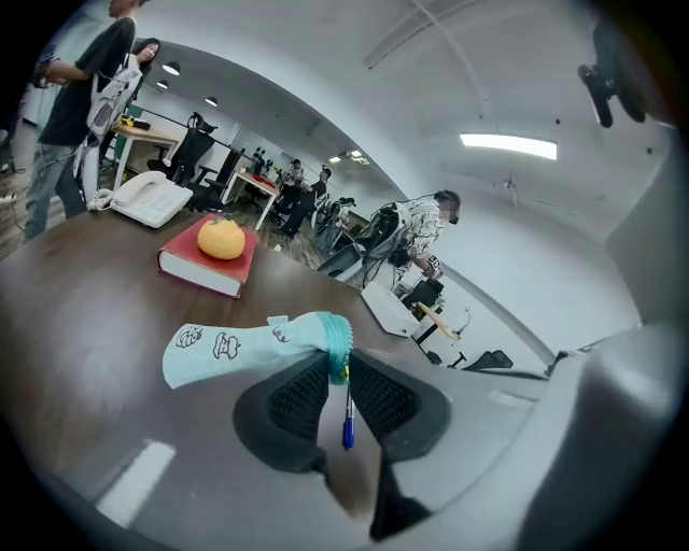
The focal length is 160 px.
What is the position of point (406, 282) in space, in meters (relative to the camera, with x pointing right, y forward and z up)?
(1.374, 3.262, -0.207)

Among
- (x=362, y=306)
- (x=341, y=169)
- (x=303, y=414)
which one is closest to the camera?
(x=303, y=414)

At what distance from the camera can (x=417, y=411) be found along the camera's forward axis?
0.046 m

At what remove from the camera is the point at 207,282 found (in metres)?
0.262

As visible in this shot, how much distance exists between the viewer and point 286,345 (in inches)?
4.17

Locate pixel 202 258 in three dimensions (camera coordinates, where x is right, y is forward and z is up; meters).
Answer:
(-0.265, 0.257, 0.027)

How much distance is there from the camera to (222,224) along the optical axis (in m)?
0.276

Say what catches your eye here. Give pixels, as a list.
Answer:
- pouch [242, 347]

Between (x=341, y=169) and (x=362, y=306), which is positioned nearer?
(x=362, y=306)

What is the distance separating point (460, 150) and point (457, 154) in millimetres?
194

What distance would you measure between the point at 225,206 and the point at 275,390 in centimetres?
357.6

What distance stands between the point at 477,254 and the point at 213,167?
430.5cm

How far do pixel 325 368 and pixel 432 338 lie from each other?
121.47 inches

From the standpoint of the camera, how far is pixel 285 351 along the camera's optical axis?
104 millimetres

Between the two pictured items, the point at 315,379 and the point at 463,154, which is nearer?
the point at 315,379

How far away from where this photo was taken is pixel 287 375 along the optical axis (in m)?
0.069

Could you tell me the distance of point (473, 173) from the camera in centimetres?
233.5

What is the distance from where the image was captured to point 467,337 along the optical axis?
6.897 ft
